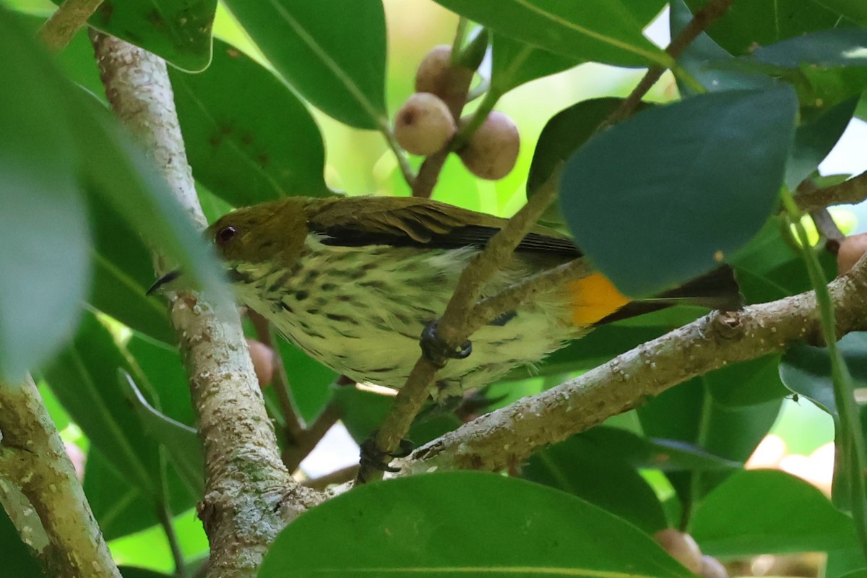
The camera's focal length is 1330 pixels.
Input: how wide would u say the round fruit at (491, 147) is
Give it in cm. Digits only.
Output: 2.1
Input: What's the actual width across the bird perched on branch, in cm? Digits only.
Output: 5.6
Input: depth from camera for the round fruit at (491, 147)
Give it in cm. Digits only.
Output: 41.8
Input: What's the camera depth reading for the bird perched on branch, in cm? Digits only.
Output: 39.9
